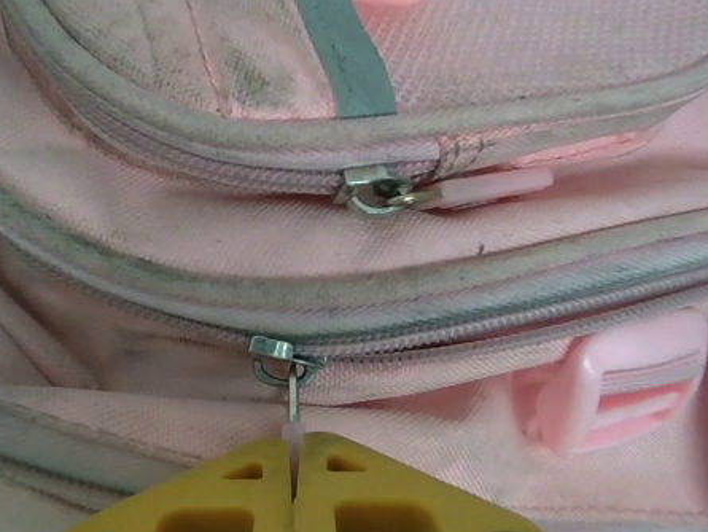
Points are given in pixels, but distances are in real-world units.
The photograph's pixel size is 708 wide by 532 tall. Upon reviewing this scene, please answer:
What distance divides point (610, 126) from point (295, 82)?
6.2 cm

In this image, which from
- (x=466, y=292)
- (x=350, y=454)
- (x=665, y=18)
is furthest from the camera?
(x=665, y=18)

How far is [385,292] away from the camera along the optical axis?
103mm

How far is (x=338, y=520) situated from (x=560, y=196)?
80 millimetres

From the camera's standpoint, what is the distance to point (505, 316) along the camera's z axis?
4.52 inches

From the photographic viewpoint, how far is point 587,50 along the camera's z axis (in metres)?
0.122

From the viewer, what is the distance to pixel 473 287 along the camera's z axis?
4.29 inches

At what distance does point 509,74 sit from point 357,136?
0.035 meters

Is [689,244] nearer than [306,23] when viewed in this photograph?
No

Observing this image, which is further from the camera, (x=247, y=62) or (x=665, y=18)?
(x=665, y=18)

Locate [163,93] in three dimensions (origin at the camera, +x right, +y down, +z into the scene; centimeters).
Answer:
(-3.0, -2.7, 9.5)

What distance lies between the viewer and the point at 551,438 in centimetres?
13.8

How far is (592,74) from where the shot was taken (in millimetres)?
119

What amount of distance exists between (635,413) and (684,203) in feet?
0.150

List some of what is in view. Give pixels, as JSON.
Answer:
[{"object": "zipper slider", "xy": [280, 357]}]

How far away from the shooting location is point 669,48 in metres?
0.126

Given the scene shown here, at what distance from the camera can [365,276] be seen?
0.103m

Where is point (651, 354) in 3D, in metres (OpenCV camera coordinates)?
(0.060, 0.018, 0.134)
